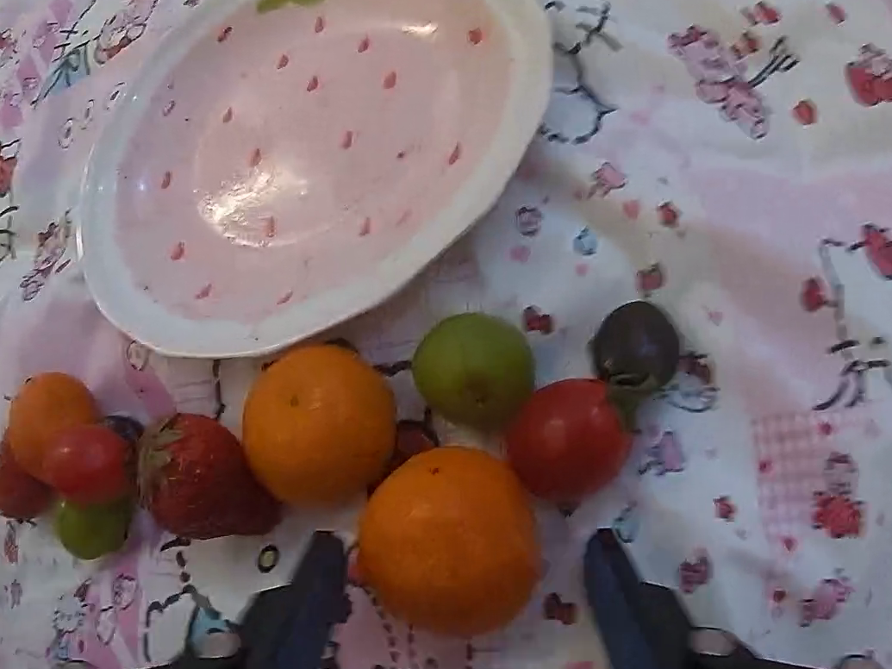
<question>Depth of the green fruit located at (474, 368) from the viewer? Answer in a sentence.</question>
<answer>The depth of the green fruit located at (474, 368) is 13.1 centimetres.</answer>
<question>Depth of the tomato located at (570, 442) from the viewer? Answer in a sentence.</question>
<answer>The depth of the tomato located at (570, 442) is 11.9 centimetres.</answer>
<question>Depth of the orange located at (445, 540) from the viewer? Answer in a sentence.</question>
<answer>The depth of the orange located at (445, 540) is 10.3 centimetres.</answer>
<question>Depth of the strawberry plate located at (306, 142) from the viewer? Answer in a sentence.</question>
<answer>The depth of the strawberry plate located at (306, 142) is 18.2 centimetres.</answer>
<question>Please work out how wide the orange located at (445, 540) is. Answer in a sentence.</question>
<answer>The real-world width of the orange located at (445, 540) is close to 3.9 centimetres.</answer>
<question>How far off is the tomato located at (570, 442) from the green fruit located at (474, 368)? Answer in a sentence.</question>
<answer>The estimated distance from the tomato located at (570, 442) to the green fruit located at (474, 368) is 3.0 centimetres.</answer>
